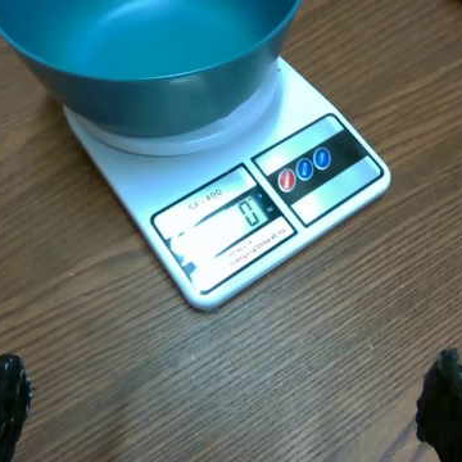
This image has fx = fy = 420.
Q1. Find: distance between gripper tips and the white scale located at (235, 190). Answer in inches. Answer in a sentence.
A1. The distance separating the white scale located at (235, 190) from the fingertips is 6.5 in.

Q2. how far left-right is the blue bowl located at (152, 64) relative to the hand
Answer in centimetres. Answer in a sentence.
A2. The left/right gap between the gripper fingers and the blue bowl located at (152, 64) measures 5.2 cm to the left.

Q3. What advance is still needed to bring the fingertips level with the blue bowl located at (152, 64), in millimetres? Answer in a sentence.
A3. Projected onto the approach axis, the distance from the fingertips to the blue bowl located at (152, 64) comes to 217 mm.

